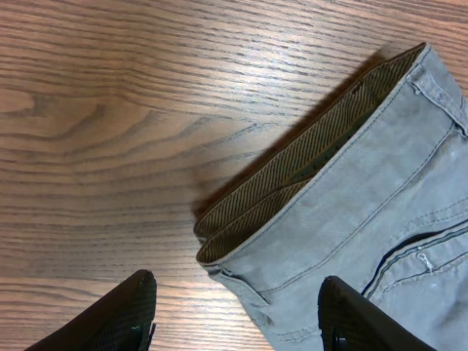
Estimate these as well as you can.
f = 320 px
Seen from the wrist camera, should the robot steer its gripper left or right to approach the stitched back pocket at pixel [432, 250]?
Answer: right
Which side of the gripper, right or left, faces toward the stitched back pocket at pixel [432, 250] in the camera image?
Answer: right
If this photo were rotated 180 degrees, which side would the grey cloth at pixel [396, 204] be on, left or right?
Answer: left
